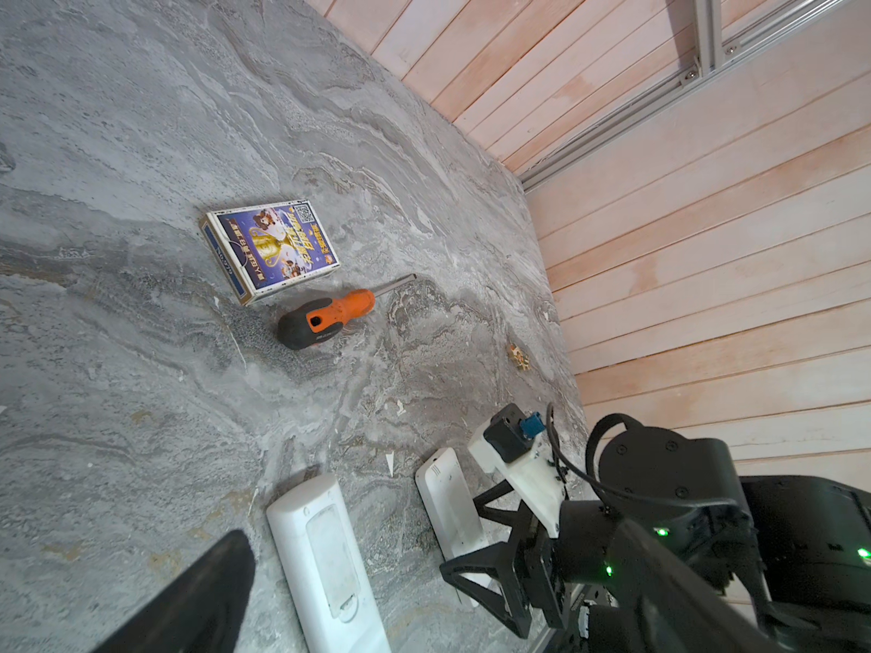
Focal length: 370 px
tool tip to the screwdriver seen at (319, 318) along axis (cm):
19.0
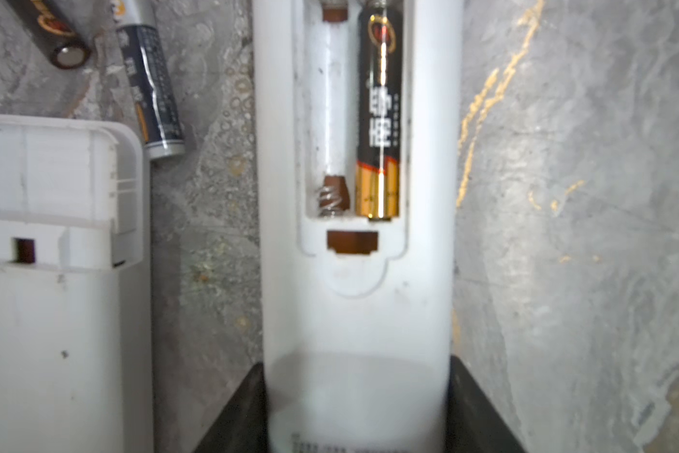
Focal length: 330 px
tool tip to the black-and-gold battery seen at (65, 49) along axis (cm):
3.5
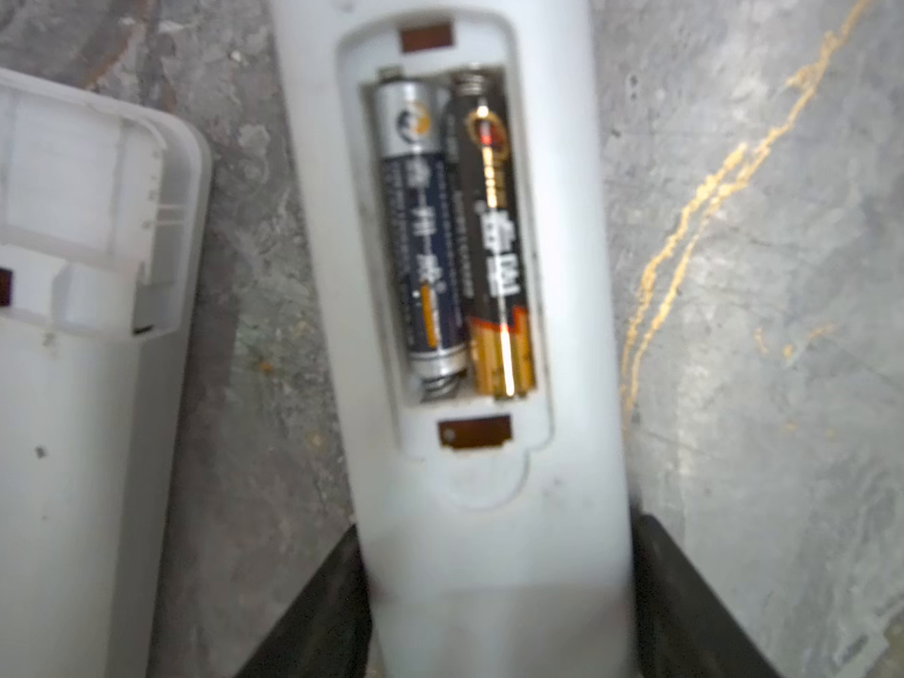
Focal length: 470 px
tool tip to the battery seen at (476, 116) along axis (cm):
0.8
